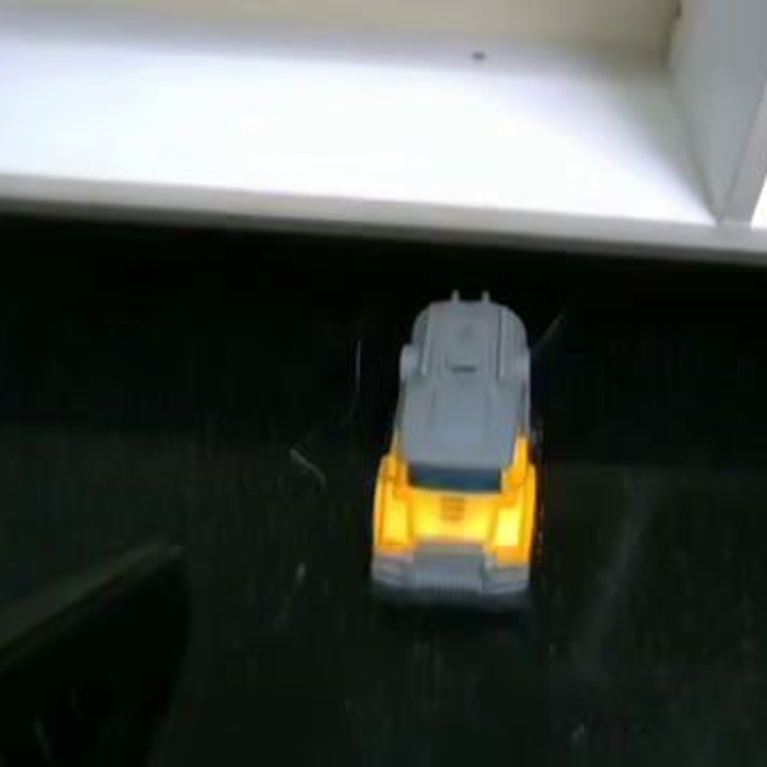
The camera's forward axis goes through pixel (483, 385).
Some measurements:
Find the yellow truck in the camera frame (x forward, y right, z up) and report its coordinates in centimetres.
(23.2, -0.8, -2.9)
